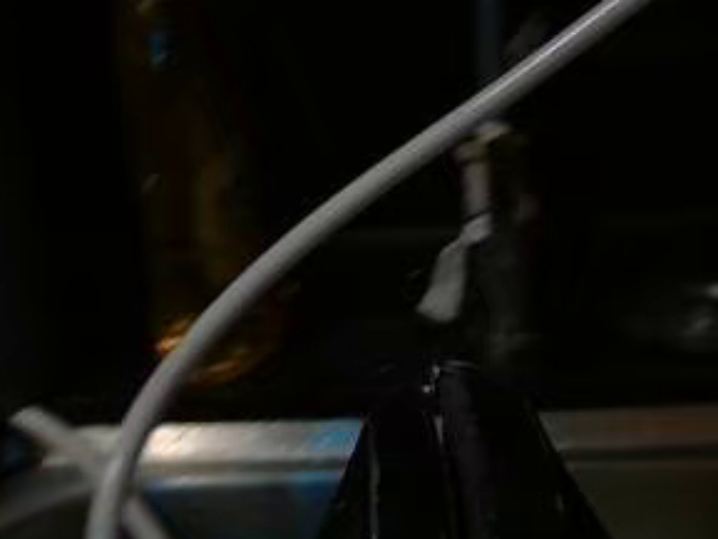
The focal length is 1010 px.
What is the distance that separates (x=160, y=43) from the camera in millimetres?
464

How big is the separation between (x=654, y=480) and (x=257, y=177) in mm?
245

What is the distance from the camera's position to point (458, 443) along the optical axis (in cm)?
8.4

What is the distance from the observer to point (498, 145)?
44.5cm

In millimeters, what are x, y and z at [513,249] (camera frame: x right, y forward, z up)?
(69, 454, 9)

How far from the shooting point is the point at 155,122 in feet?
1.553

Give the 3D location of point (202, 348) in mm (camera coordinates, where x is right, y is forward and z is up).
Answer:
(-58, 372, -29)

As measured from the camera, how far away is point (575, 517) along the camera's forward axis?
0.250 feet

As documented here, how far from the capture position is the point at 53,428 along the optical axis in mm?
498

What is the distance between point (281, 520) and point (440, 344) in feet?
0.409

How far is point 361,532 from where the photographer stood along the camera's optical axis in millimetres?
77

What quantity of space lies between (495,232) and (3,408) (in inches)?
10.09

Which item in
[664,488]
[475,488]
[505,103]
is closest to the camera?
[475,488]

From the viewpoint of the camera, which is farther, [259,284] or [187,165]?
[187,165]

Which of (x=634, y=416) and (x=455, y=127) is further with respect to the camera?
(x=634, y=416)

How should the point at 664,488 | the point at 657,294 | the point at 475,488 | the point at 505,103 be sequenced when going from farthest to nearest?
the point at 657,294, the point at 664,488, the point at 505,103, the point at 475,488

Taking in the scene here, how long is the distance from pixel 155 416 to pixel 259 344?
6.83 inches

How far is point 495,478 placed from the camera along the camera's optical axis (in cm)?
7.8

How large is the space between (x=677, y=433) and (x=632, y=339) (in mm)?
63

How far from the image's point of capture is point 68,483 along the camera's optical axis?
1.603 ft

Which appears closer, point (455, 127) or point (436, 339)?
point (455, 127)

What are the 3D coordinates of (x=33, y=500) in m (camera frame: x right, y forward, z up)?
(-0.155, 0.477, -0.109)

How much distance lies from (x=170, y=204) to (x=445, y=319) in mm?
145
